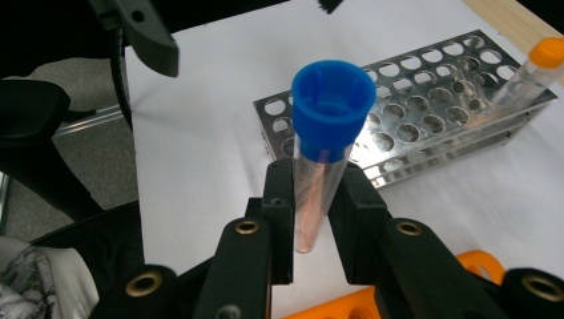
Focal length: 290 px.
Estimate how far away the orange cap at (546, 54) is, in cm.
20.0
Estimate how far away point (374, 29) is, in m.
0.415
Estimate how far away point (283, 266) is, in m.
0.073
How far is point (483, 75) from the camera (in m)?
0.265
